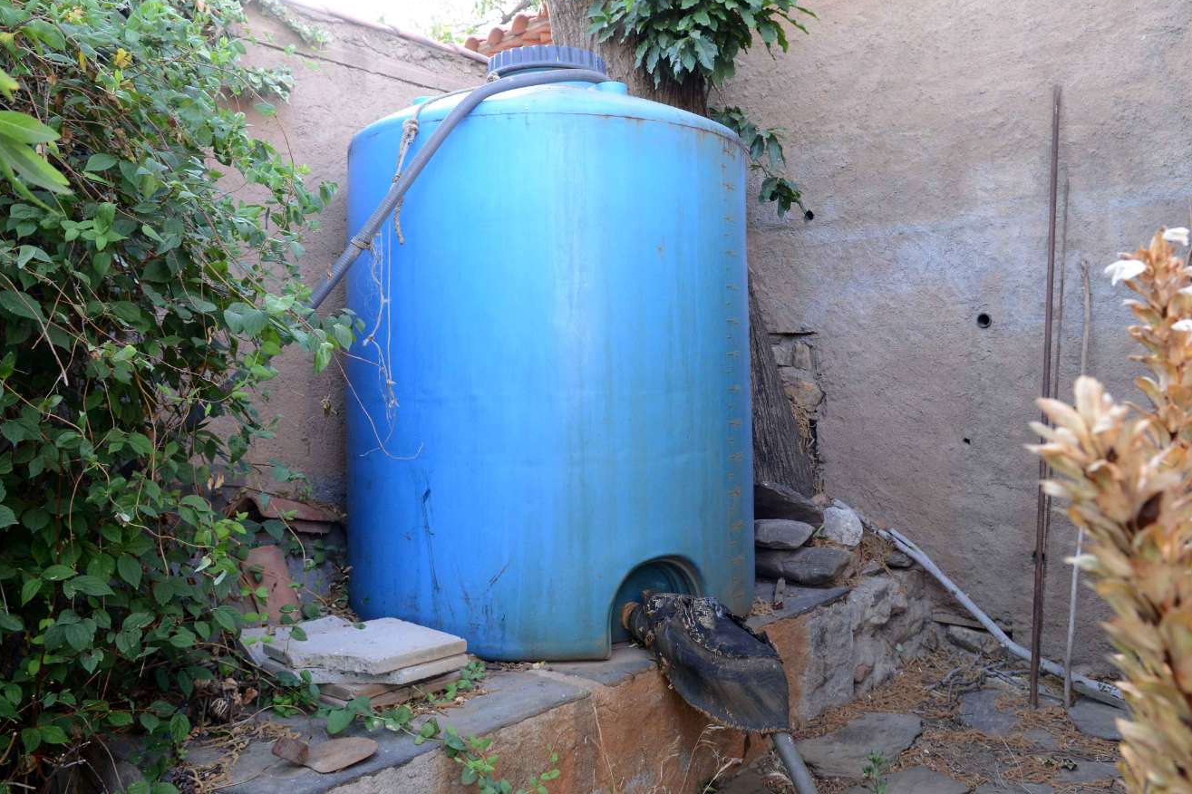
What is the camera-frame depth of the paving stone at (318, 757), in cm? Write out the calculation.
Edges: (271, 751), (378, 749)
Real size across the view ≈ 20.8 cm
Apparent size = √((378 − 271)² + (751 − 749)²) = 107 px
Focal length ≈ 930 px
Depth = focal length × real size / apparent size = 930 × 20.8 / 107 = 180.8 cm
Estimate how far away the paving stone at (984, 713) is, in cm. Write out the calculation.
Edges: (959, 717), (1016, 717)
Real size across the view ≈ 19.6 cm
Apparent size = 1016 − 959 = 57 px
Depth = focal length × real size / apparent size = 930 × 19.6 / 57 = 319.8 cm
